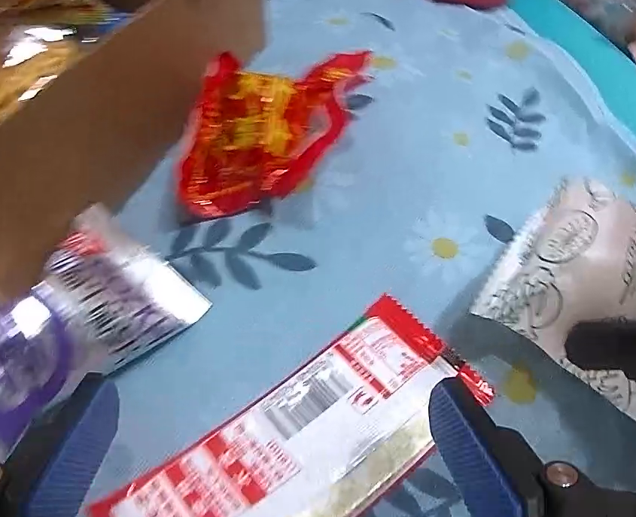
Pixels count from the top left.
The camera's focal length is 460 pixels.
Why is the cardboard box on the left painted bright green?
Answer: It isn't green; it's brown
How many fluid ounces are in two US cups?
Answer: 16 fluid ounces
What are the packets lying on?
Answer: A light blue cloth with daisies and leaves
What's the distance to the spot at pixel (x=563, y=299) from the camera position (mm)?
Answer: 134 mm
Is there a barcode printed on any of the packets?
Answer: Yes, there is
